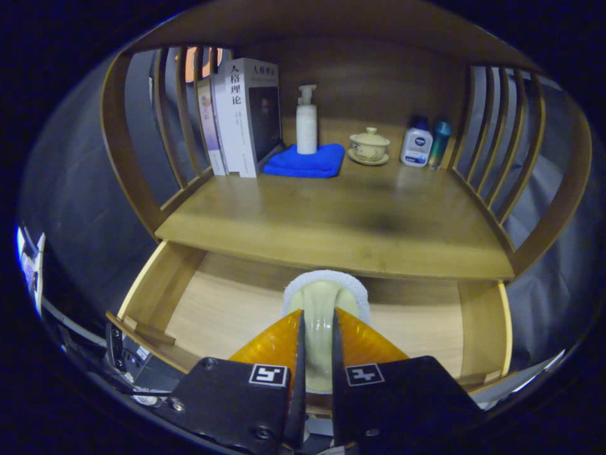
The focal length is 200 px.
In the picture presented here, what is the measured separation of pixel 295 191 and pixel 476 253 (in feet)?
0.940

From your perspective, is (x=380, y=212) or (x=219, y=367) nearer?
(x=219, y=367)

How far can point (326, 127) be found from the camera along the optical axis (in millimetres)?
411

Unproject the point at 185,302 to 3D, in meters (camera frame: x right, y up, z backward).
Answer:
(-0.209, -0.146, -0.287)

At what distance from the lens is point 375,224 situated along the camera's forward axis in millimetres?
246

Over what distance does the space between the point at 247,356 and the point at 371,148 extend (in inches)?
16.02

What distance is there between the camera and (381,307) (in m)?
0.261

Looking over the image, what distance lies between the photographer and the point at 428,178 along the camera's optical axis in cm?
35.2

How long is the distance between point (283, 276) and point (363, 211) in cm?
17.3

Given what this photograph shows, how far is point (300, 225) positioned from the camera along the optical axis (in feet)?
0.825

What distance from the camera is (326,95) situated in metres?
0.349

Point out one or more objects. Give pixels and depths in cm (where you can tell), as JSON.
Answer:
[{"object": "cream brush", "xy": [320, 316]}, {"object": "folded blue cloth", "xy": [306, 161], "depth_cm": 36.1}, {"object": "countertop", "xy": [341, 221], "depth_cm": 25.4}, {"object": "open drawer", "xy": [208, 303], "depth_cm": 28.8}]

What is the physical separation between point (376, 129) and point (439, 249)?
30.6 cm

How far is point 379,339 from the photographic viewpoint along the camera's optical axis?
0.290 ft

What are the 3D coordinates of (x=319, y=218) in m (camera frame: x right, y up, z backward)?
(0.021, 0.014, -0.261)

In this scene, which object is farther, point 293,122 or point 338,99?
point 293,122

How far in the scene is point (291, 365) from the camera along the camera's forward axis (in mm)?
70

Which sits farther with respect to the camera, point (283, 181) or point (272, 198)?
point (283, 181)
